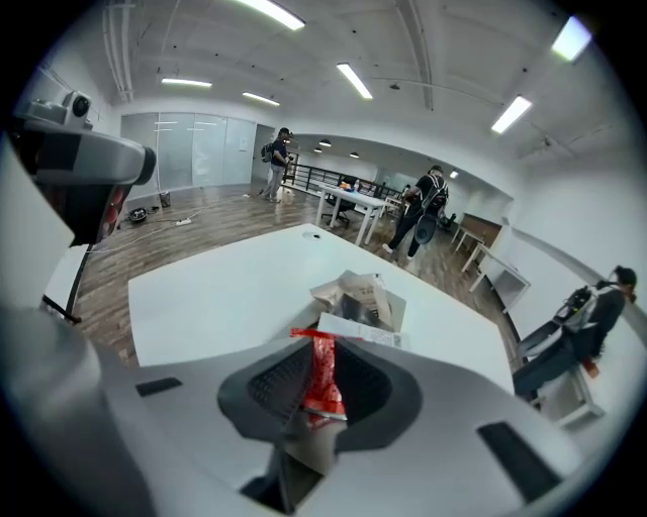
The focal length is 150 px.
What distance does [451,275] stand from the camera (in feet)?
7.63

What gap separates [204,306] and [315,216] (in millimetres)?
3155

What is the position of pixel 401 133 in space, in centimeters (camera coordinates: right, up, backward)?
(190.9, 320.7, -290.4)

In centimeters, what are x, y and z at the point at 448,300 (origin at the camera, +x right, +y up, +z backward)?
(36.5, -11.4, -37.4)

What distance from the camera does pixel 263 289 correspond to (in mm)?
272

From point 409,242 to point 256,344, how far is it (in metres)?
3.64

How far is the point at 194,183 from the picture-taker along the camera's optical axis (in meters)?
3.42

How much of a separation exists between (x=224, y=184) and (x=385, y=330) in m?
5.91

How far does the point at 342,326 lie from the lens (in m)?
0.13

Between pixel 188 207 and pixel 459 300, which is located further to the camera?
pixel 188 207

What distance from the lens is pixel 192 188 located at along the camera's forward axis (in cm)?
340.5

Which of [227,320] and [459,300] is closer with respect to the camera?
[227,320]

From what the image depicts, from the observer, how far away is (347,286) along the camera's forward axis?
0.571ft

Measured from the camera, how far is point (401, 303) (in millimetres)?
221

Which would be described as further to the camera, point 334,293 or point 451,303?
point 451,303

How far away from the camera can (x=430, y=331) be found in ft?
0.88

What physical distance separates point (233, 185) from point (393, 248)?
17.081 ft
